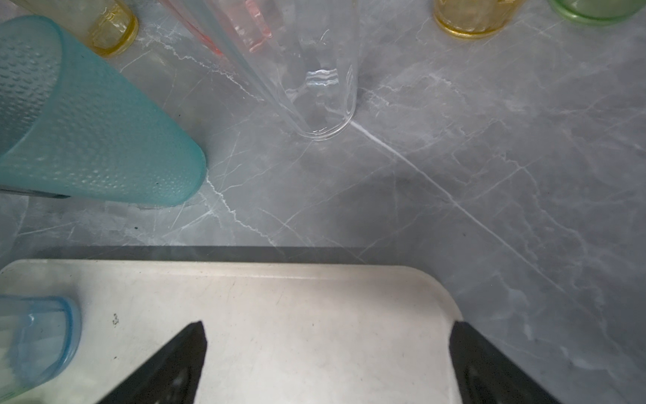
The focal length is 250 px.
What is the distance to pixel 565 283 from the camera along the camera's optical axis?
151mm

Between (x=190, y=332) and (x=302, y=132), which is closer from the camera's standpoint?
(x=190, y=332)

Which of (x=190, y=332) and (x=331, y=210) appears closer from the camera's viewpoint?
(x=190, y=332)

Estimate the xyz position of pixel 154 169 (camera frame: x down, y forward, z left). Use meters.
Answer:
(-0.021, 0.170, 0.113)

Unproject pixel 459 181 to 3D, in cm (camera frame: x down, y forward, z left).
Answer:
(-1.4, 17.5, -9.5)

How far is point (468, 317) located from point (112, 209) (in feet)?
0.976

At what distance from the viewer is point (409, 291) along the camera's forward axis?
0.164 m

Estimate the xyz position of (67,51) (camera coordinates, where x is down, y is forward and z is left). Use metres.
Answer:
(-0.063, 0.112, 0.114)

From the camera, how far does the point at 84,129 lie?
12.1cm

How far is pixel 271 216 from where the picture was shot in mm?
199

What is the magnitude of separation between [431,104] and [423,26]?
70 millimetres

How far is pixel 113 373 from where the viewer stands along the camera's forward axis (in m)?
0.197

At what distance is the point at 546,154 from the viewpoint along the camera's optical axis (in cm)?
16.7

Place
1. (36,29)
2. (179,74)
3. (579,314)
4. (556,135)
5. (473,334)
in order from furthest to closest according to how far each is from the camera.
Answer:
(179,74) > (556,135) > (579,314) > (36,29) > (473,334)

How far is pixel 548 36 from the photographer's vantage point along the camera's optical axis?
18.3 centimetres

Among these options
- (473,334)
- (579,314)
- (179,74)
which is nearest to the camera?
(473,334)

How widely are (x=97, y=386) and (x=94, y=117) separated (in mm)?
193

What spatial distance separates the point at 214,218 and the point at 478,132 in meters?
0.212

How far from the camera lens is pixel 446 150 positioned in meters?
0.181

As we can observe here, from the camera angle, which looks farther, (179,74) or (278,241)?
(179,74)

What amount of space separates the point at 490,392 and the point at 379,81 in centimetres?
19.4

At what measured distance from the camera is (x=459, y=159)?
178 millimetres

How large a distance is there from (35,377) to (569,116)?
414mm
